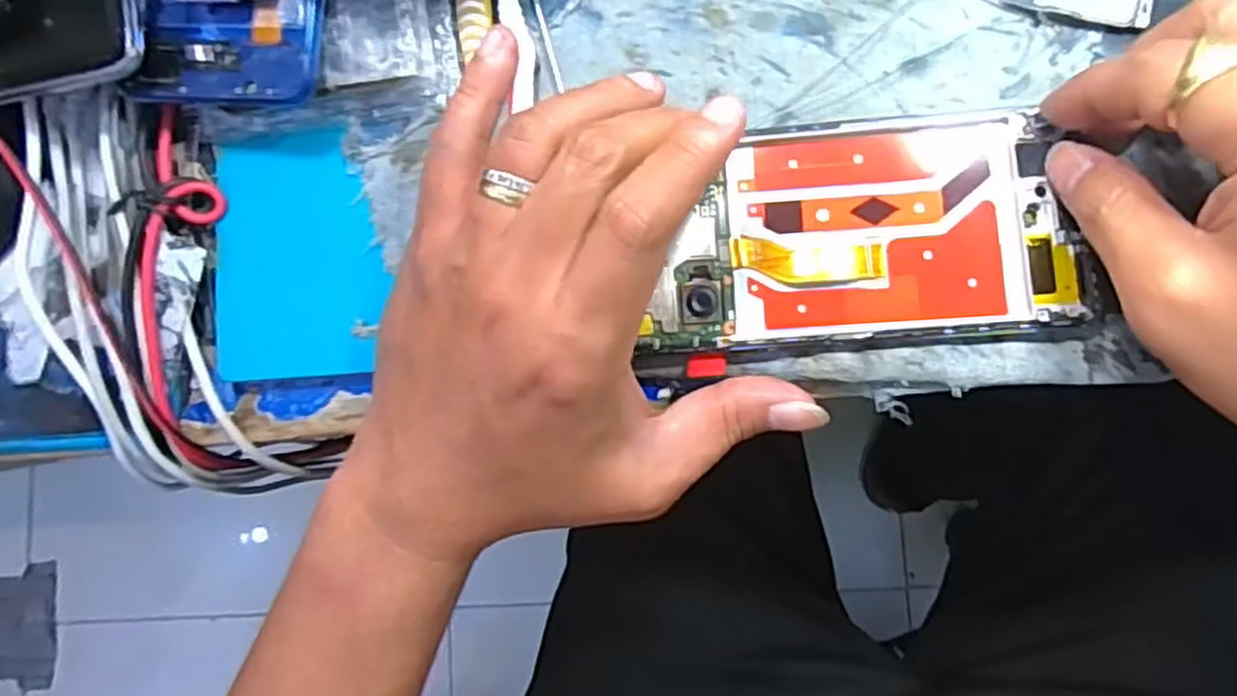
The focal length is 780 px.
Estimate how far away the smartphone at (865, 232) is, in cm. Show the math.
Edges: (641, 329), (1094, 289)
Real span parallel to the image plane ≈ 15.2 cm
Span in pixels = √((1094 − 641)² + (329 − 289)²) = 455 px
Depth = focal length × real span ÷ span in pixels = 780 × 15.2 ÷ 455 = 26.1 cm
